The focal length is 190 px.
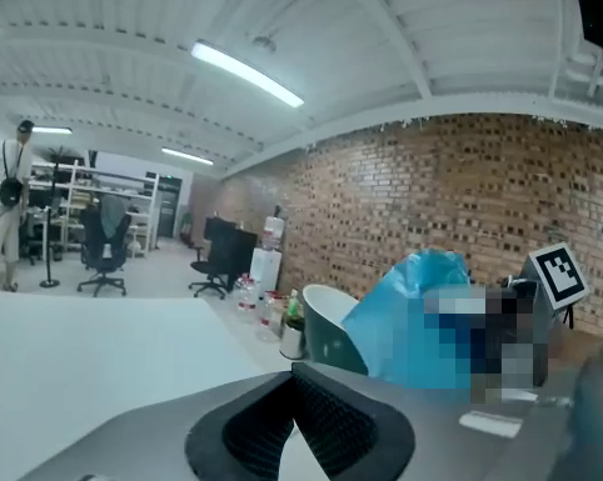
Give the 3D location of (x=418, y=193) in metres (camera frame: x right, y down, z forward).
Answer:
(0.963, -0.410, 1.444)

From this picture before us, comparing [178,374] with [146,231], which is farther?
[146,231]

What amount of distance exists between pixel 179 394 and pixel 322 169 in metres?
2.401

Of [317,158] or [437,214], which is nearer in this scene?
[437,214]

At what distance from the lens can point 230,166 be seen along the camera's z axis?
4.619 meters

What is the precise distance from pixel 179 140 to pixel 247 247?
315.0cm

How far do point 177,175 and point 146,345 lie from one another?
5413mm

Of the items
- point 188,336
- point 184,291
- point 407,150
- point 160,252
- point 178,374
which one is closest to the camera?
point 178,374

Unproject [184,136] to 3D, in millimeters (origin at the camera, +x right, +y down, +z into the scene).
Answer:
(-2427, -2296, 3418)

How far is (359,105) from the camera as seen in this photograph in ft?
6.801

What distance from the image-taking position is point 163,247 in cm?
432.1

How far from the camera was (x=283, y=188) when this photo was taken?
2.805 meters

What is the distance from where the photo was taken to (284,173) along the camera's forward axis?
2.837 m

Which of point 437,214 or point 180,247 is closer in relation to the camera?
point 437,214

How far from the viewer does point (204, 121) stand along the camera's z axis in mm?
2894

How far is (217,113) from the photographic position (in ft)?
8.648

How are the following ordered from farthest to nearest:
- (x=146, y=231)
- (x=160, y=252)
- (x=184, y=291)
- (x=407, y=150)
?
(x=160, y=252)
(x=146, y=231)
(x=184, y=291)
(x=407, y=150)

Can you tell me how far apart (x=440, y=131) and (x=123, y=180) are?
559.9 centimetres

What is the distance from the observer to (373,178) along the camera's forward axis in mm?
1769

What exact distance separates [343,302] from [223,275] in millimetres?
2007

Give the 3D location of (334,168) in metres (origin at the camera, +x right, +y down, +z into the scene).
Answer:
(0.385, -0.842, 2.145)

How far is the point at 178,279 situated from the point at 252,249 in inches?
53.63

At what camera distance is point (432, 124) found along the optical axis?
4.628ft
